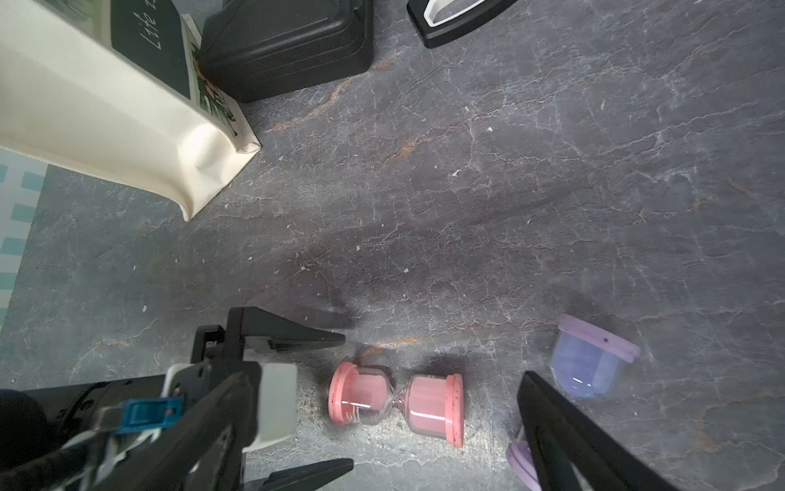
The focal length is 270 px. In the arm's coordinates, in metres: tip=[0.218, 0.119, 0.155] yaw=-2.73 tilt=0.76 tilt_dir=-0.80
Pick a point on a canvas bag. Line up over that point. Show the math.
Canvas bag: at (105, 106)
Where the gripper would land: (443, 345)
Gap right in the image ≈ -0.267 m
Gap up in the image ≈ 0.185 m
Image right, in the arm's axes = (cos(yaw), sin(yaw)) = (cos(-2.73), sin(-2.73)) = (-0.916, -0.400)
Image up, in the arm's axes = (-sin(yaw), cos(yaw)) = (0.400, -0.916)
Move = gap right × image right + gap up × image up = -0.267 × (-0.916, -0.400) + 0.185 × (0.400, -0.916) = (0.319, -0.063) m
Target = tip + move = (0.218, 0.119) + (0.319, -0.063) = (0.537, 0.056) m
Length of the move = √(0.319² + (-0.063)²) = 0.325 m
Lined up before moving (within 0.02 m)? 0.325 ≥ 0.02, so no
